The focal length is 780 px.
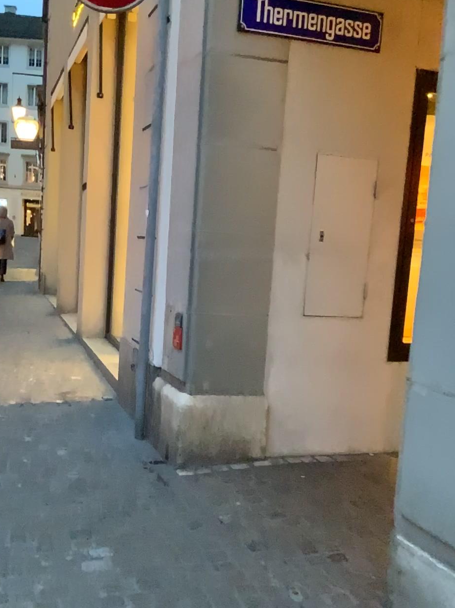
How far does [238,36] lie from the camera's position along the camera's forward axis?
4126 mm

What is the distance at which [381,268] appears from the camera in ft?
15.0

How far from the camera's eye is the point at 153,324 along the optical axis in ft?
15.6

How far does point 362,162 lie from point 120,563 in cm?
262

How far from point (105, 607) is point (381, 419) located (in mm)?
2480

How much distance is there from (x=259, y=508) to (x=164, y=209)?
6.05 feet

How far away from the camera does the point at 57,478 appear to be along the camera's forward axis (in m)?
3.90

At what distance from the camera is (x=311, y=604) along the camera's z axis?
2.70 metres

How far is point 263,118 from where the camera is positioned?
4193 millimetres

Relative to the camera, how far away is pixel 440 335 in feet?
7.00

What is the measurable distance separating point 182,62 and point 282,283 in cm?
128

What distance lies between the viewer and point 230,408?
4265 mm

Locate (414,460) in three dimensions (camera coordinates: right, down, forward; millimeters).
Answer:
(527, 441, 2214)

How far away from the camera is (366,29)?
4374 mm

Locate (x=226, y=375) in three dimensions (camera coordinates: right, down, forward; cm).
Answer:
(0, 39, 428)

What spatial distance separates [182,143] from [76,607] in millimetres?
2513

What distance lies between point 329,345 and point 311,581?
1822mm

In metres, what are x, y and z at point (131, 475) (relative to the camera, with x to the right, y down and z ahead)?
(-0.50, 0.89, 4.02)
